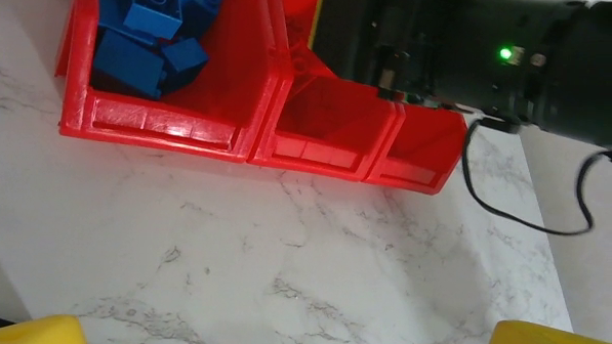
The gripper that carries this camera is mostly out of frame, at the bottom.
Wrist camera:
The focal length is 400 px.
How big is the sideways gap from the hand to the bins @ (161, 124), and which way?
Left by 7.8 centimeters
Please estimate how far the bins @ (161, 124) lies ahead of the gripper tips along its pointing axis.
16.9 centimeters
